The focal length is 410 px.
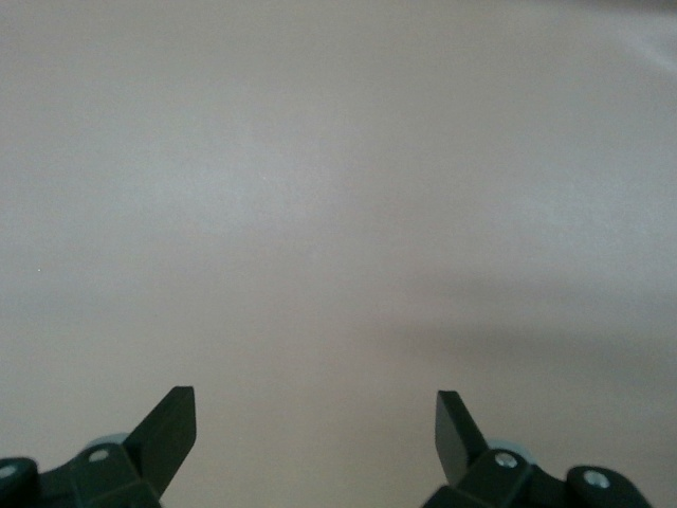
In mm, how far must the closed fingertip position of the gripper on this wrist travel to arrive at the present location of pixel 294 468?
547

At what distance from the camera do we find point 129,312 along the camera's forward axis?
0.634 metres

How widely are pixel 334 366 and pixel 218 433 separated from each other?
0.214 meters

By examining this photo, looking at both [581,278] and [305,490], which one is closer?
[581,278]

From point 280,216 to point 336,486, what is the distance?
1.403ft

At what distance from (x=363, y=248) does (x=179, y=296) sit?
0.959ft

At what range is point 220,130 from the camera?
60.8cm

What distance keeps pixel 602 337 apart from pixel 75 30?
0.907 metres

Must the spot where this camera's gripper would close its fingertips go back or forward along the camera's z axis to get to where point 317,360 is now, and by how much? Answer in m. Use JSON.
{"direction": "forward", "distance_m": 0.461}

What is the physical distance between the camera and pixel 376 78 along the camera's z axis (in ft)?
1.942

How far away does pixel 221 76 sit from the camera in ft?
1.977

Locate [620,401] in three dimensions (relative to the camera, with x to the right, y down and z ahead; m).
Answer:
(0.416, 0.214, 0.607)

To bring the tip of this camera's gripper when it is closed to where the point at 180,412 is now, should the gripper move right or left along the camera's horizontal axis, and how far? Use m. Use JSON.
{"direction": "left", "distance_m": 0.043}

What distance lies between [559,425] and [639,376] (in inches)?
5.45

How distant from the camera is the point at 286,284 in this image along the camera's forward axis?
2.033 ft

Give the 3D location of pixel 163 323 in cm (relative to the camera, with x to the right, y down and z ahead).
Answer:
(-27.7, 10.0, 63.3)

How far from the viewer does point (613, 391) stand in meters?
0.606

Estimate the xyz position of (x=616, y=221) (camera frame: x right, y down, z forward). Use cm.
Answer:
(39.8, -5.3, 59.0)

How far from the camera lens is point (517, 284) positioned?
1.979 feet

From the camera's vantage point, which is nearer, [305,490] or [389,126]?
[389,126]

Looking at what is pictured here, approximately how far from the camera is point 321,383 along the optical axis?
62.7 cm

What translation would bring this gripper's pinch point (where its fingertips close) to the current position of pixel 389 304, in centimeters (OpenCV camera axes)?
(8.2, 0.6, 45.0)

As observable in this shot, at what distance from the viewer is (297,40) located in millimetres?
593

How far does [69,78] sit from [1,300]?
1.183 ft
